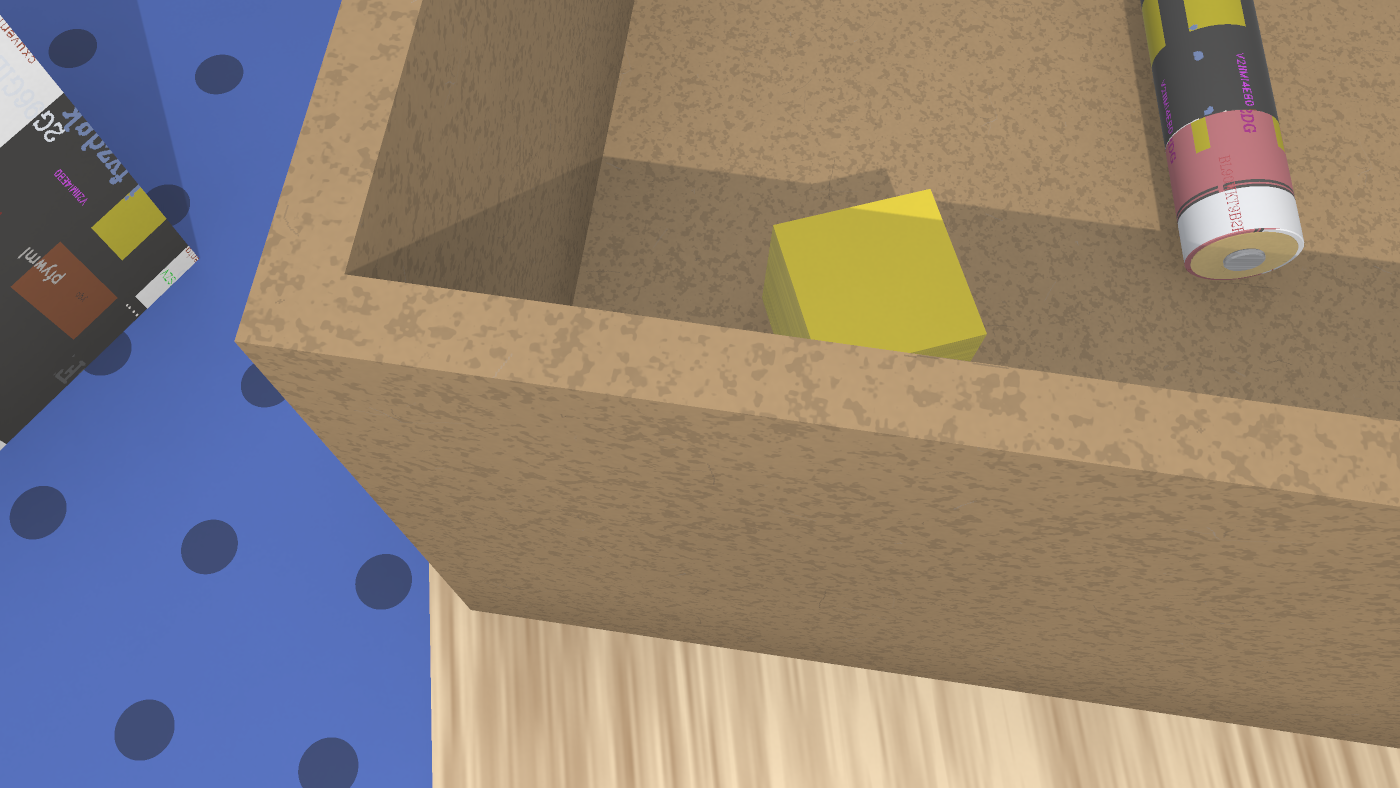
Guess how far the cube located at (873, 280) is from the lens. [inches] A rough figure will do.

8

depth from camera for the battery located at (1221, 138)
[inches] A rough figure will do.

9

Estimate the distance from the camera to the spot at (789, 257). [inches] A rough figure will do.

8

